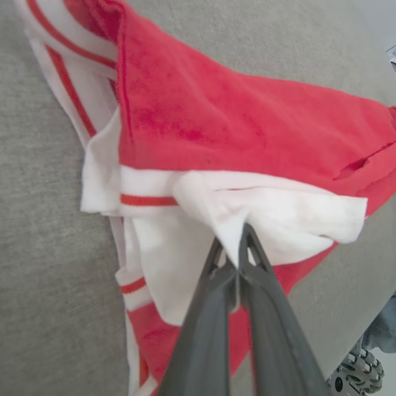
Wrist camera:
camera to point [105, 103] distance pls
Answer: 13.2 cm.
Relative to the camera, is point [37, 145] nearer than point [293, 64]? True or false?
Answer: True.
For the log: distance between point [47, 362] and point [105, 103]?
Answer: 10.8 cm.
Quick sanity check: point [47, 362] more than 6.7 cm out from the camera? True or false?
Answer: True.
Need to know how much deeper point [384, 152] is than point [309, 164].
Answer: 7.8 cm.
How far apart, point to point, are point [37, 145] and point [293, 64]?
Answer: 21.6 cm.
